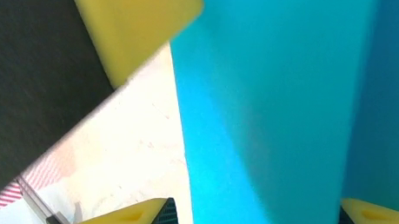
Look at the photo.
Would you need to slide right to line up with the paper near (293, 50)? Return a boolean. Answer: True
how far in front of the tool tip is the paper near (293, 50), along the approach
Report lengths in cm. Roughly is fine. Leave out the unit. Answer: 2
